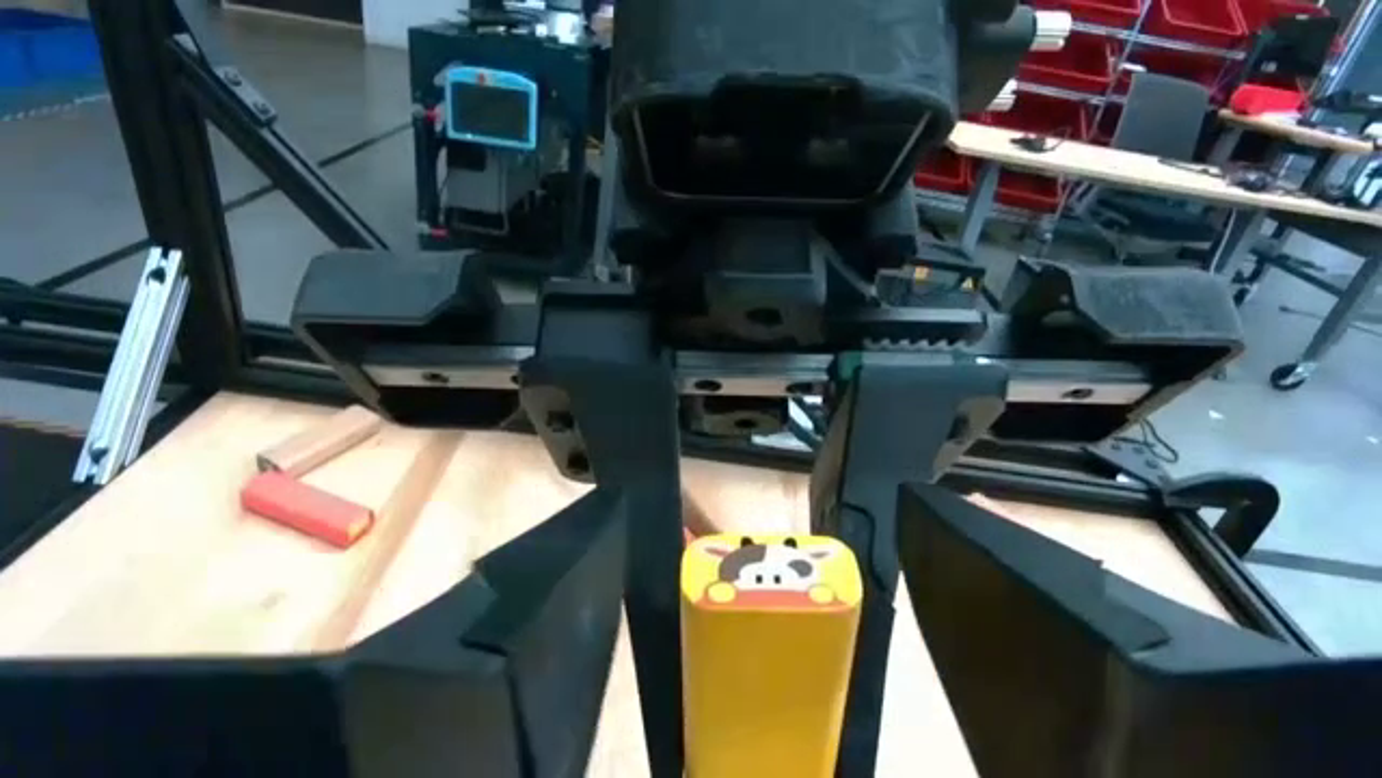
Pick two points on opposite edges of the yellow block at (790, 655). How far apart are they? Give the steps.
Real size: about 2.4 cm
Edge pixels: (683, 655), (851, 655)
Size in the image = 851 - 683 = 168 px
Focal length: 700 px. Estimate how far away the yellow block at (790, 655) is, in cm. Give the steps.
Depth = focal length * real size / size in the image = 700 * 2.4 / 168 = 10.0 cm
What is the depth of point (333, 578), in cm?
37.6
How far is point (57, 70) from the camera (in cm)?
323.6
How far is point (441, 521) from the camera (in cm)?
42.4
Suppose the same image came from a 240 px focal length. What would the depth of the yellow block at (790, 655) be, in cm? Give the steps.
Depth = focal length * real size / size in the image = 240 * 2.4 / 168 = 3.4 cm
